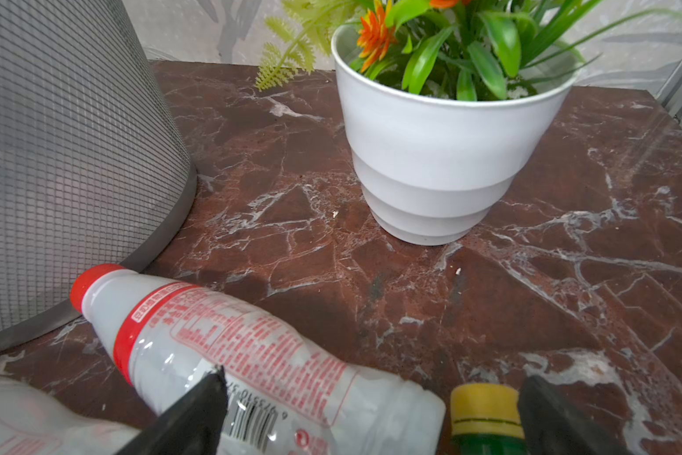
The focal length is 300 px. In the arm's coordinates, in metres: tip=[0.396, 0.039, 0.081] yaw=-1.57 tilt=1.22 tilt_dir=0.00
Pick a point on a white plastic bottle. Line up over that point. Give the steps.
White plastic bottle: pixel (325, 419)
Spot straight below the gripper: (365, 406)
Gap right in the picture ≈ -0.014 m
Gap up in the picture ≈ -0.003 m
Picture right, in the arm's axes = (cos(yaw), sin(yaw)) = (cos(-1.57), sin(-1.57)) = (0.001, -1.000)
Picture up, in the arm's axes = (-sin(yaw), cos(yaw)) = (1.000, 0.001)
Move = gap right × picture right + gap up × picture up = -0.014 × (0.001, -1.000) + (-0.003) × (1.000, 0.001) = (-0.003, 0.014) m
Goal = tip + move = (0.396, 0.039) + (-0.003, 0.014) = (0.393, 0.053) m
Distance to move = √((-0.003)² + 0.014²) = 0.014 m
Already lined up (within 0.02 m)? 0.014 < 0.02, so yes
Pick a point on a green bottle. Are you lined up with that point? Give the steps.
Green bottle: pixel (483, 404)
Spot straight below the gripper: (365, 406)
Gap right in the picture ≈ 0.050 m
Gap up in the picture ≈ 0.004 m
Picture right, in the arm's axes = (cos(yaw), sin(yaw)) = (cos(-1.57), sin(-1.57)) = (0.001, -1.000)
Picture up, in the arm's axes = (-sin(yaw), cos(yaw)) = (1.000, 0.001)
Move = gap right × picture right + gap up × picture up = 0.050 × (0.001, -1.000) + 0.004 × (1.000, 0.001) = (0.004, -0.050) m
Goal = tip + move = (0.396, 0.039) + (0.004, -0.050) = (0.400, -0.011) m
Distance to move = √(0.004² + (-0.050)²) = 0.050 m
Lined up (within 0.02 m)? 0.050 ≥ 0.02, so no
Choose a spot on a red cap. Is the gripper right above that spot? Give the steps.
Red cap: pixel (88, 278)
Spot straight below the gripper: (365, 406)
Gap right in the picture ≈ -0.157 m
Gap up in the picture ≈ 0.066 m
Picture right, in the arm's axes = (cos(yaw), sin(yaw)) = (cos(-1.57), sin(-1.57)) = (0.001, -1.000)
Picture up, in the arm's axes = (-sin(yaw), cos(yaw)) = (1.000, 0.001)
Move = gap right × picture right + gap up × picture up = -0.157 × (0.001, -1.000) + 0.066 × (1.000, 0.001) = (0.066, 0.157) m
Goal = tip + move = (0.396, 0.039) + (0.066, 0.157) = (0.462, 0.196) m
Distance to move = √(0.066² + 0.157²) = 0.170 m
Lined up (within 0.02 m)? 0.170 ≥ 0.02, so no
